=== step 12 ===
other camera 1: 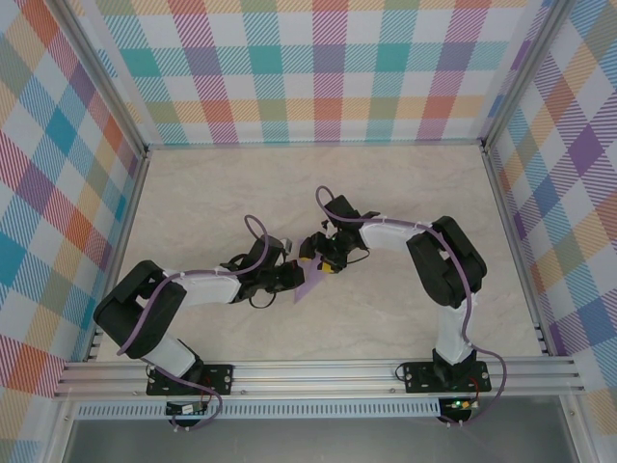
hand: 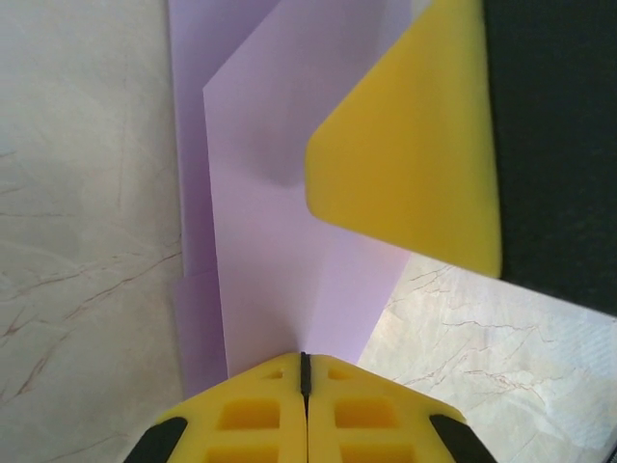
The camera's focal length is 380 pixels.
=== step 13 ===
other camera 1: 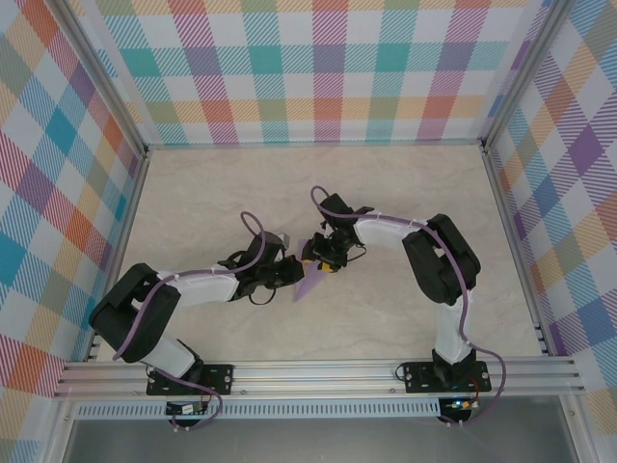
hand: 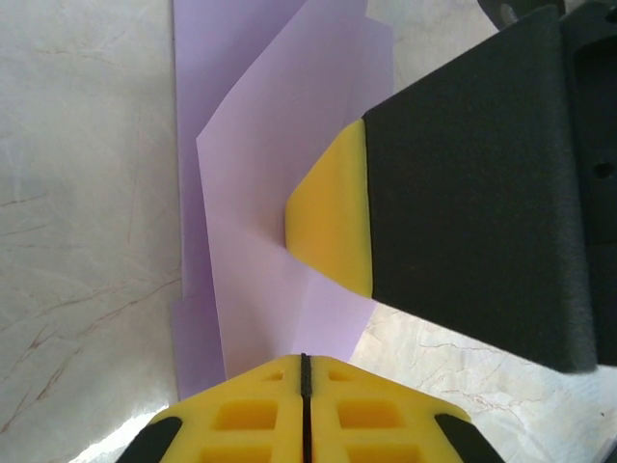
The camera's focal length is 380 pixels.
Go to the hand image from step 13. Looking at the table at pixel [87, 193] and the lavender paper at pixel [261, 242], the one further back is the lavender paper.
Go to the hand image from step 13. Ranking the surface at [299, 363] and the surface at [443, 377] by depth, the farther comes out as the surface at [443, 377].
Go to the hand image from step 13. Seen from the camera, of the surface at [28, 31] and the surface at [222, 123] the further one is the surface at [222, 123].
